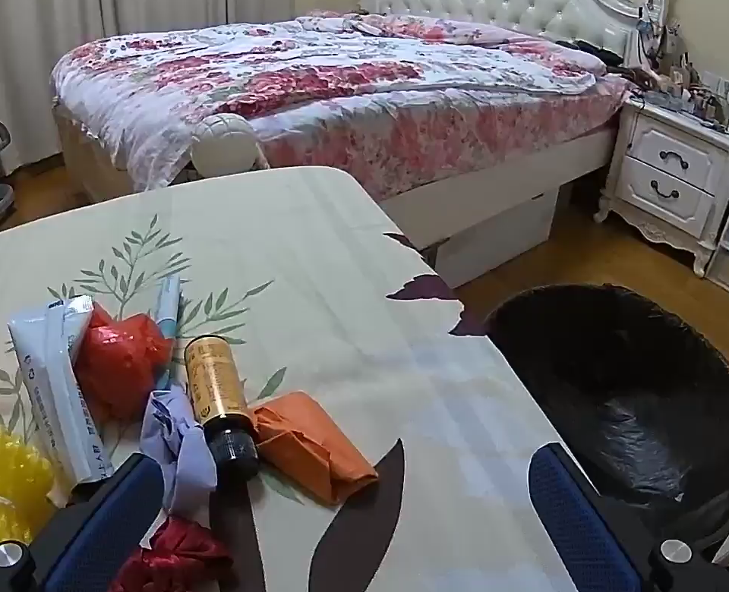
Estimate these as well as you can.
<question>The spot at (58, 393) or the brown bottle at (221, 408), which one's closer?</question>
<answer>the spot at (58, 393)</answer>
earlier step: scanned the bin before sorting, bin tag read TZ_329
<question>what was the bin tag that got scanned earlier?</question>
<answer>it was TZ_329</answer>
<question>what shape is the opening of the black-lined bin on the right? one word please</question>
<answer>round</answer>
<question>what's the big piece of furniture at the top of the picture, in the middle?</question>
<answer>it's a bed with floral bedding.</answer>
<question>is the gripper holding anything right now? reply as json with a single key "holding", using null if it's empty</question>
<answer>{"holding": null}</answer>
